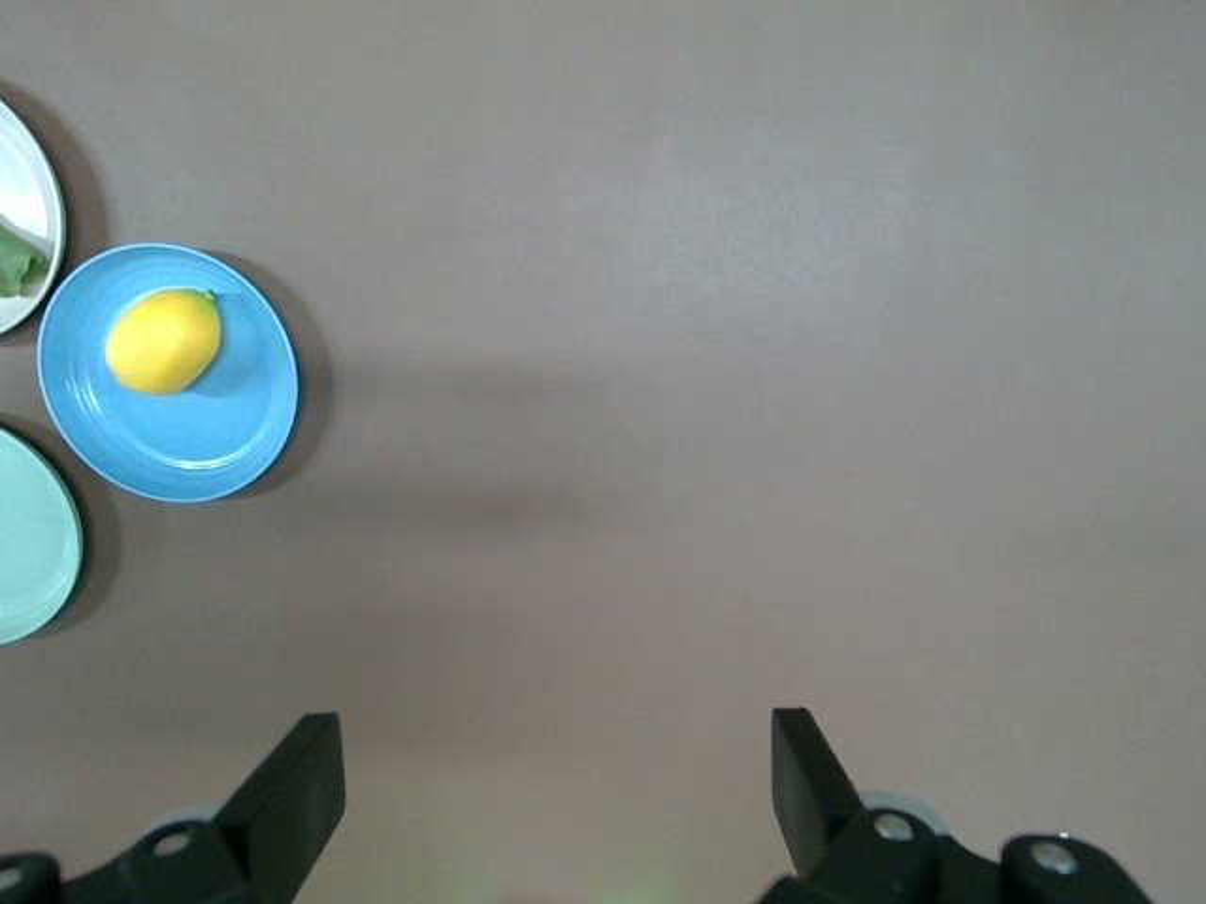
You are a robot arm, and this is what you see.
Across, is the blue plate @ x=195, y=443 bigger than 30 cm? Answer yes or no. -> No
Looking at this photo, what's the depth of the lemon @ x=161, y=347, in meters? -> 0.500 m
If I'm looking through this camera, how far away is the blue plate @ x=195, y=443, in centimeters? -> 57.9 cm
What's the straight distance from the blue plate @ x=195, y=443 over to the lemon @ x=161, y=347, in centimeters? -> 10.5 cm
